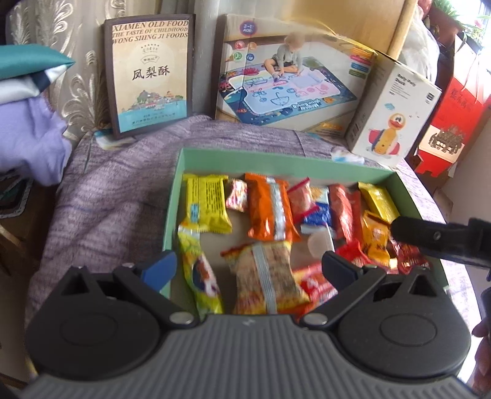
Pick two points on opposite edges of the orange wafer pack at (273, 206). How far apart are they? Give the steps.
Actual span ≈ 5.5 cm
Opposite edges: (248, 208), (290, 206)
Span in the image = √((290 - 248)² + (208 - 206)²) = 42 px
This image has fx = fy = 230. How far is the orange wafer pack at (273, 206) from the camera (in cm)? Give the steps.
Depth = focal length × actual span / span in the image = 230 × 5.5 / 42 = 30.1 cm
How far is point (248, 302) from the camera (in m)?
0.199
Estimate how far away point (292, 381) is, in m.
0.038
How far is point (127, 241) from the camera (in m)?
0.251
